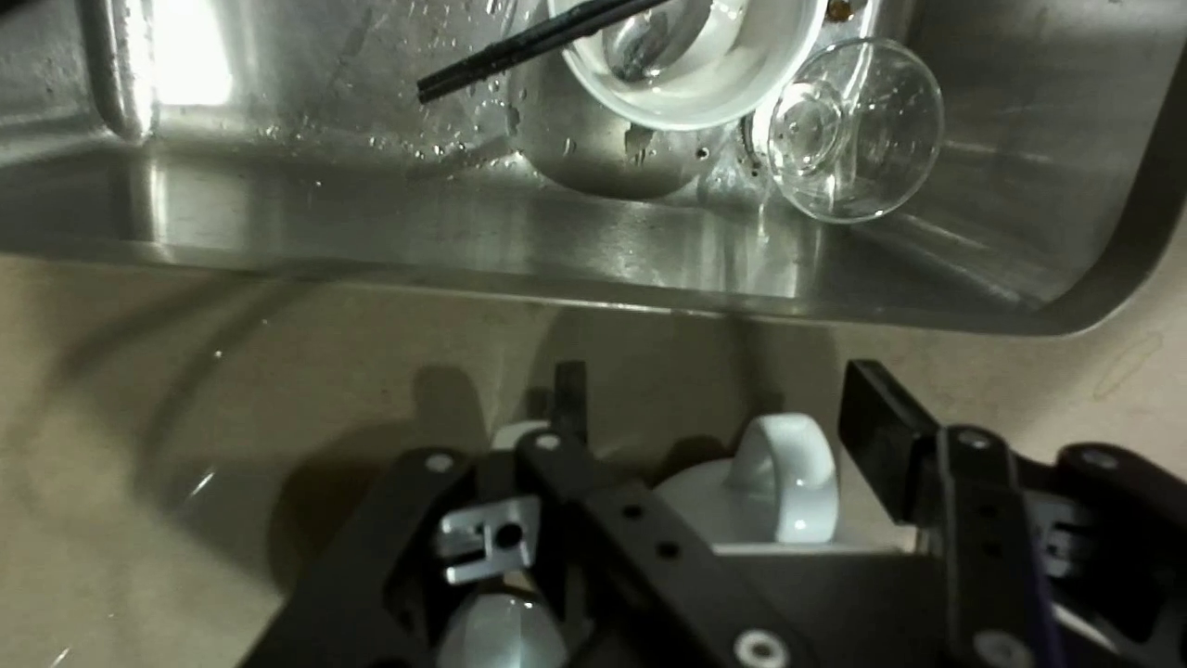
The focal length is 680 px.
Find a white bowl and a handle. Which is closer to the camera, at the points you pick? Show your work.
White bowl: pixel (744, 58), depth ≈ 31.8 cm
Handle: pixel (784, 467), depth ≈ 16.5 cm
Compare the depths: 16.5 < 31.8
Answer: handle
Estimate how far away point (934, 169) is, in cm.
30.6
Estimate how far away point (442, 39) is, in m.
0.335
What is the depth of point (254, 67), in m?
0.329
